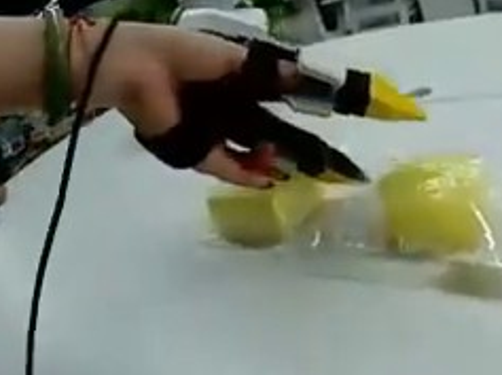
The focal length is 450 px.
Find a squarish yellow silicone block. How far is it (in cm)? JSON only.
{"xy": [257, 219], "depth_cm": 37.5}
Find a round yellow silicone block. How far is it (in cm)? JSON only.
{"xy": [435, 198], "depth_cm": 27.8}
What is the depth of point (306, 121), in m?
0.621
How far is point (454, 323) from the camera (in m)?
0.238
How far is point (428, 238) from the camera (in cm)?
28.7
